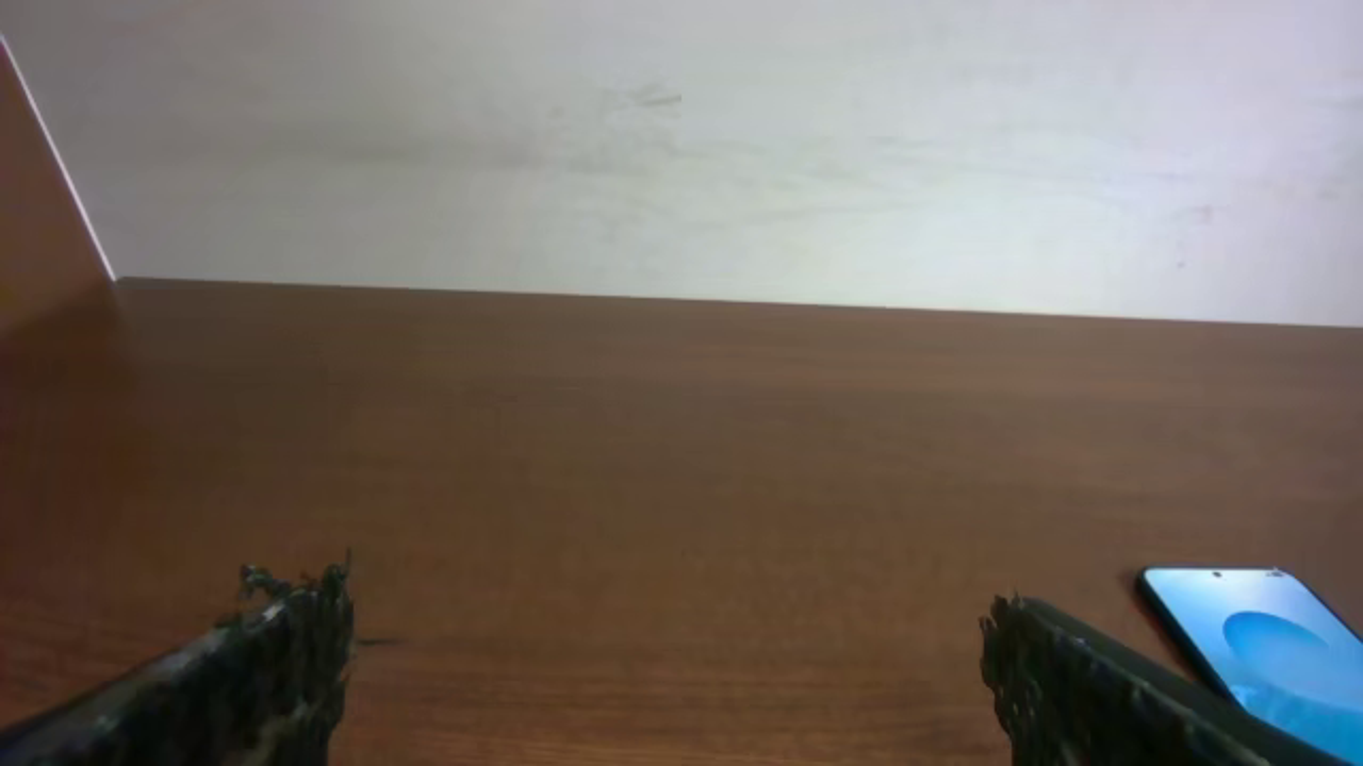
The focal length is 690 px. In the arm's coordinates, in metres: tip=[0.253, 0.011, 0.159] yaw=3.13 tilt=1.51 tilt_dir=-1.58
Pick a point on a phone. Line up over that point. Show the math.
Phone: at (1270, 647)
Where the gripper would land: below the image
Gap right in the image ≈ 0.255 m
Gap up in the image ≈ 0.138 m
Image right, in the arm's axes = (cos(yaw), sin(yaw)) = (cos(3.13), sin(3.13)) = (-1.000, 0.012)
Image up, in the arm's axes = (-sin(yaw), cos(yaw)) = (-0.012, -1.000)
Move = gap right × image right + gap up × image up = 0.255 × (-1.000, 0.012) + 0.138 × (-0.012, -1.000) = (-0.257, -0.135) m
Target = tip + move = (0.253, 0.011) + (-0.257, -0.135) = (-0.004, -0.124) m
Length of the move = √((-0.257)² + (-0.135)²) = 0.290 m
Lined up already (within 0.02 m)? 0.290 ≥ 0.02, so no
